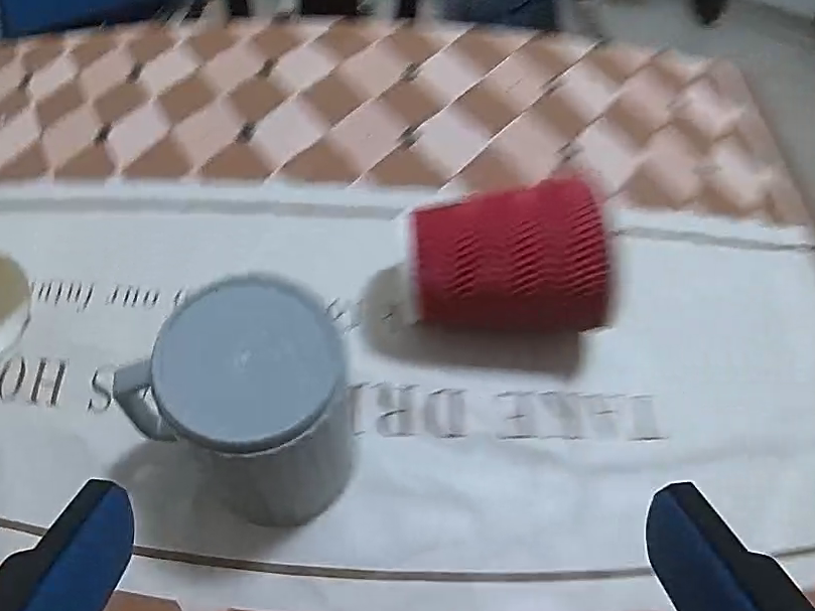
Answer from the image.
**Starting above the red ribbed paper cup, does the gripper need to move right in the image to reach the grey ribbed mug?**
no

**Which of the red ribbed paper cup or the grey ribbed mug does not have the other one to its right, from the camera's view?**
the red ribbed paper cup

